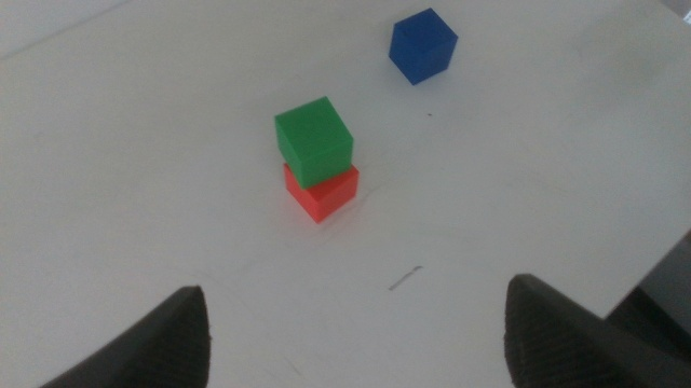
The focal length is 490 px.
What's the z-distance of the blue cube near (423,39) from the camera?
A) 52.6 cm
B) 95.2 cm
A

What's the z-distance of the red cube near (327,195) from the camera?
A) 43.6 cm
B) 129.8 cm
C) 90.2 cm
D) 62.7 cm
A

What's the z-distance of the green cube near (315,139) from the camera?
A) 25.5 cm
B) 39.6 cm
B

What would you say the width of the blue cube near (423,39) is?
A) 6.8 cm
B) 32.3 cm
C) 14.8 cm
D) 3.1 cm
A

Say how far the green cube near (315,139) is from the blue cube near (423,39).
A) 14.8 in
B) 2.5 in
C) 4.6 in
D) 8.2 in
D

